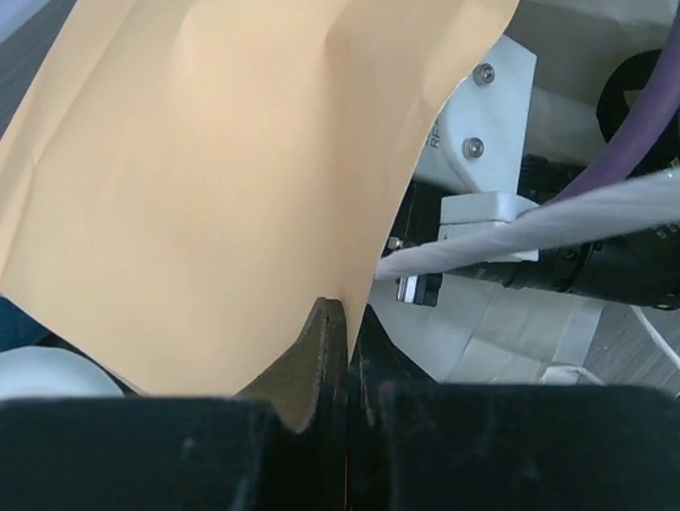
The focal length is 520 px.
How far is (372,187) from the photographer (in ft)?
0.435

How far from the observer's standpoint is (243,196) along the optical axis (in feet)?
0.593

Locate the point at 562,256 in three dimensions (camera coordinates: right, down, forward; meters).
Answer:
(0.089, 0.001, 0.203)

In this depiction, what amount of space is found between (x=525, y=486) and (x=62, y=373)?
46.0cm

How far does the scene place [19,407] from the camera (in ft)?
0.115

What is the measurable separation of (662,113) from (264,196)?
0.119 metres

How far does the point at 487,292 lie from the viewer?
256 mm

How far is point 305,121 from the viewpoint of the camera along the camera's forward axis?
0.555 feet

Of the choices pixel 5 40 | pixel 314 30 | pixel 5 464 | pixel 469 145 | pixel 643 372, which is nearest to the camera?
pixel 5 464

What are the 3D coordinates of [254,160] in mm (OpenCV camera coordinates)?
(-30, -33, 179)

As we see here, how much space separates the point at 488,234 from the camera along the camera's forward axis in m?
0.123

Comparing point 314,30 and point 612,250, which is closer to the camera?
point 314,30

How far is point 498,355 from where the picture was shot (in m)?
0.257

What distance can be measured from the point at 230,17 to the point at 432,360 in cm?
18.4

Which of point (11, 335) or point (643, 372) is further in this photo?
point (11, 335)

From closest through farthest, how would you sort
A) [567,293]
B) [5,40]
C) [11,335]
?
[567,293] → [11,335] → [5,40]

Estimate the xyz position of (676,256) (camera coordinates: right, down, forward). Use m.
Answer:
(0.108, 0.000, 0.161)

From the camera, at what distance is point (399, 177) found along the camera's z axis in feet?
0.406

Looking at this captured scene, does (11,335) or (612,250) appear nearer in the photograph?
(612,250)

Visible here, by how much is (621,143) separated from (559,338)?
15.5 centimetres

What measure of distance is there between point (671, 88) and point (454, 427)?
0.102m

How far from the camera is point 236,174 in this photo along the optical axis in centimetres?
18.2

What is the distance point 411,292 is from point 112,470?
159 mm
